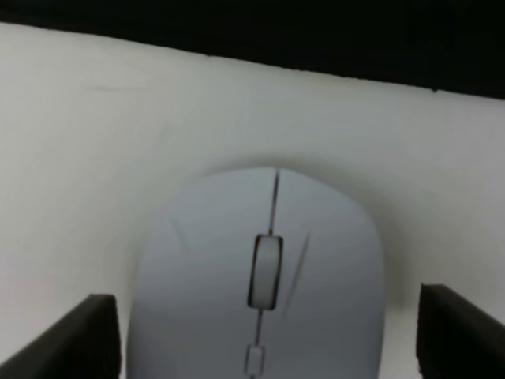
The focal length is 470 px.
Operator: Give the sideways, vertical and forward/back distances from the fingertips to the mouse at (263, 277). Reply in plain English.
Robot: You'd move 2 millimetres left, 12 millimetres up and 2 millimetres back.
